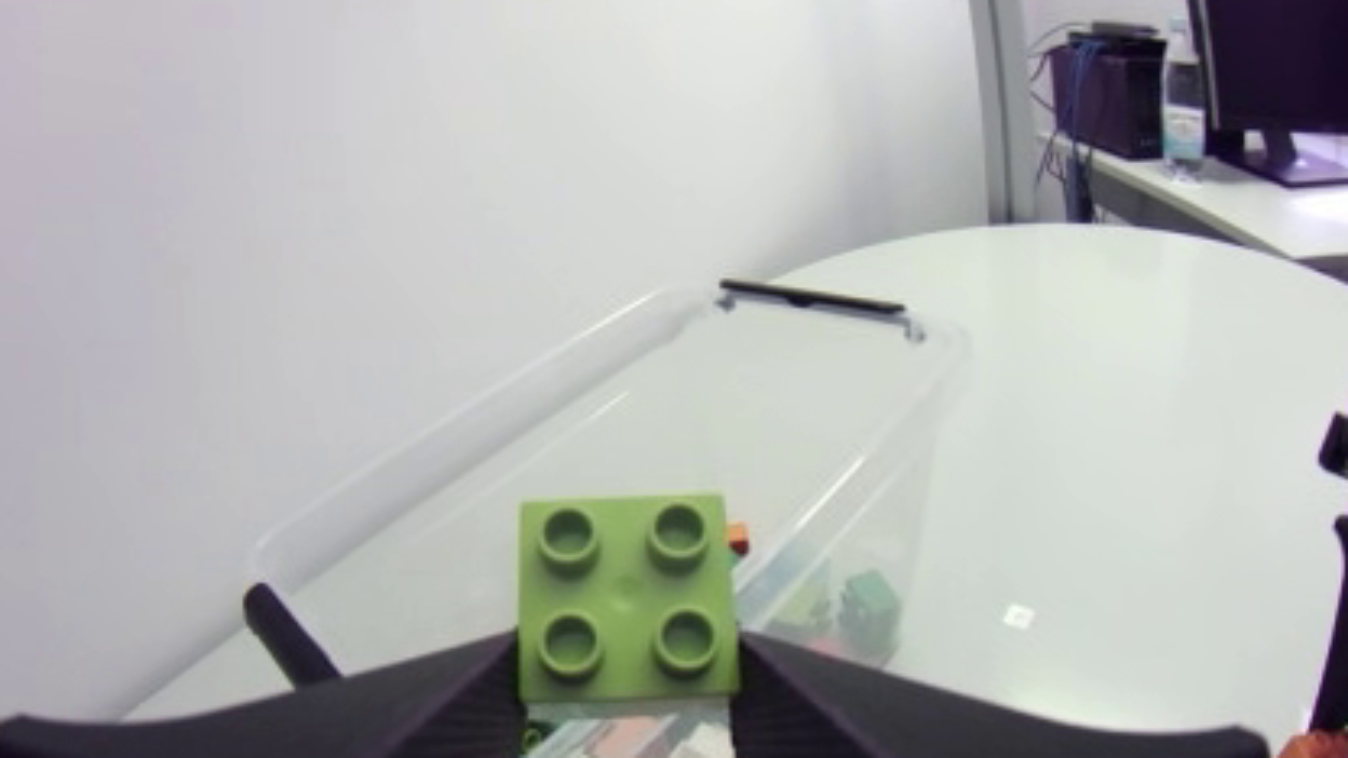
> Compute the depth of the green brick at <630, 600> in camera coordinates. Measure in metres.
0.102
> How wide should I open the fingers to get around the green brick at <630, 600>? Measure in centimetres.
3.1
